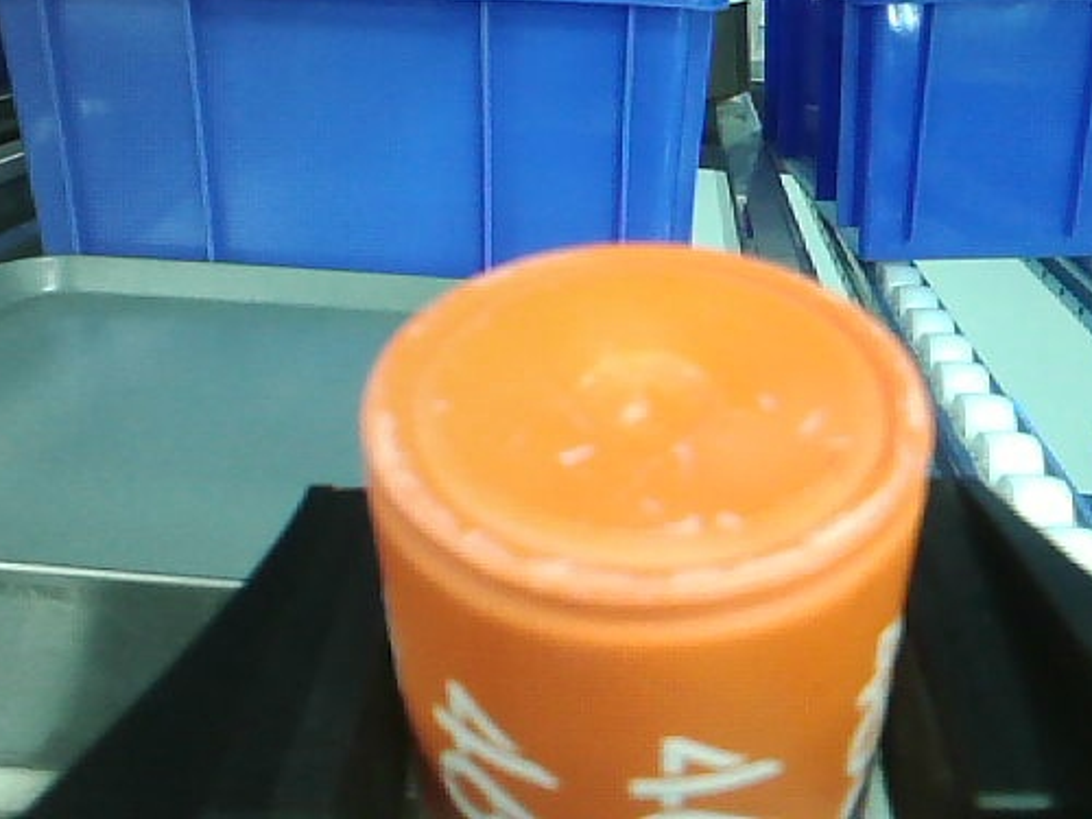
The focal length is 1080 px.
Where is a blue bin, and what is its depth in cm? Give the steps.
Location: (287, 92)
Edge pixels: (14, 82), (701, 115)
Apparent size = sqrt((701 - 14)**2 + (115 - 82)**2) = 688 px
True size ~ 32.5 cm
Depth = focal length * true size / apparent size = 1080 * 32.5 / 688 = 51.0 cm
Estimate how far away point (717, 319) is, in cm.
9.1
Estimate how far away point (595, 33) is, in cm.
49.6
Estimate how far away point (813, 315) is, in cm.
9.2
